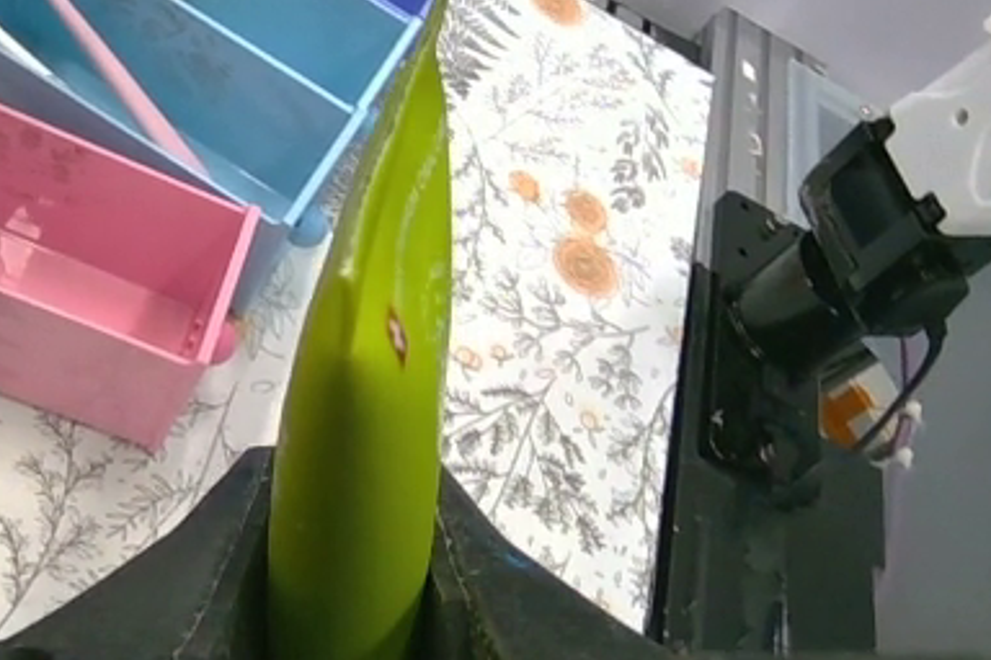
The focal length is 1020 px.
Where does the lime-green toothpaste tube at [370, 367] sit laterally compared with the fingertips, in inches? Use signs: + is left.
-0.1
